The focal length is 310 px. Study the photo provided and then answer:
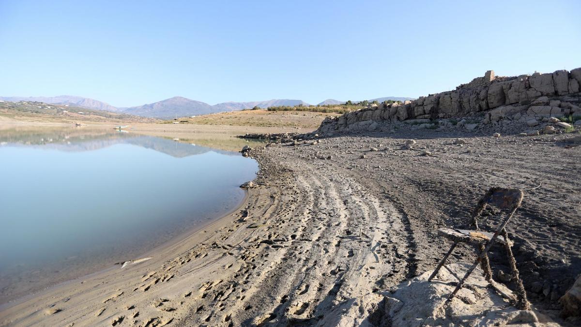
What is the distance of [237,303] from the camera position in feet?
13.9

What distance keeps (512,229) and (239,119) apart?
191 feet

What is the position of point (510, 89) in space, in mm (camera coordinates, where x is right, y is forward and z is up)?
(14219, 19766, 4787)

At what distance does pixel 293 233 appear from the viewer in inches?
265

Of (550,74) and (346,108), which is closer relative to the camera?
(550,74)

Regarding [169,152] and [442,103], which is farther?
[169,152]

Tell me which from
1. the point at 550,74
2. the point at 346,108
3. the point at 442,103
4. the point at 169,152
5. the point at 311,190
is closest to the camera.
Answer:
the point at 311,190

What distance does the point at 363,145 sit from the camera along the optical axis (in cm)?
1945

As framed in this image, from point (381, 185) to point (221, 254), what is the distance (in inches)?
233

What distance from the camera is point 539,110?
57.5ft

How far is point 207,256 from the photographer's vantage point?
614 cm

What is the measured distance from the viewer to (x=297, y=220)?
24.8ft

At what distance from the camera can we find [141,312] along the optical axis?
4.30 metres

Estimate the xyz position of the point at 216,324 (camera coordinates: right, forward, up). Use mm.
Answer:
(-933, 3842, -2019)

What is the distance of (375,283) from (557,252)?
2557 mm

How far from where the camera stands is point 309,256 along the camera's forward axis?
5.40 m

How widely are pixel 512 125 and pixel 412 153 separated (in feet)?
24.8

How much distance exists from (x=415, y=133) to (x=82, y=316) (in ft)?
69.0

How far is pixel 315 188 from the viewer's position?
10.8 metres

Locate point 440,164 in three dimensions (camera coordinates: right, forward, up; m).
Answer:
(5.63, 11.50, -0.04)

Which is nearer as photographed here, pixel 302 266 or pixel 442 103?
pixel 302 266

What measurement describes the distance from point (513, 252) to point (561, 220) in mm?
1479

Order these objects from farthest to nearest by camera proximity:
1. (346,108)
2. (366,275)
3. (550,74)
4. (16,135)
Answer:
(346,108) → (16,135) → (550,74) → (366,275)
